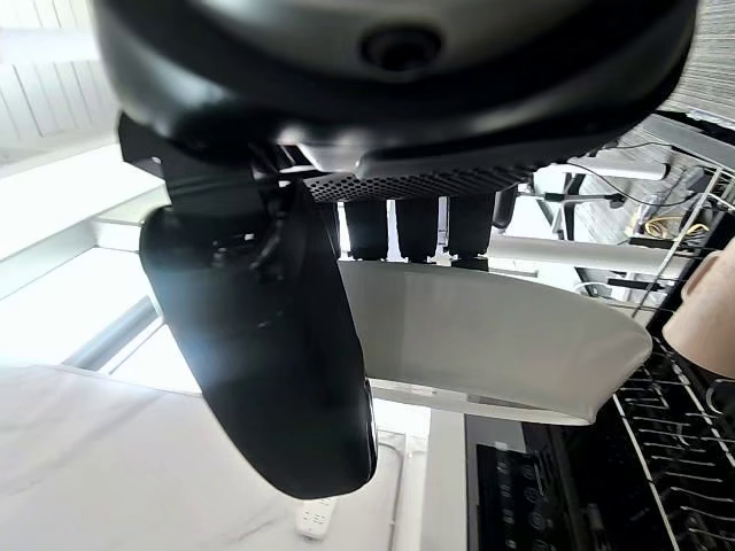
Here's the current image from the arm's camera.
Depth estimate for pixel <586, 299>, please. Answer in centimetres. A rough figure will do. 10 centimetres
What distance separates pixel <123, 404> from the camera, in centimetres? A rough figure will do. 105 centimetres
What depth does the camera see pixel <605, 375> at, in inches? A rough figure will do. 4 inches
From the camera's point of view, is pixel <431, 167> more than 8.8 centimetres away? nope
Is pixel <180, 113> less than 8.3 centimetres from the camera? yep
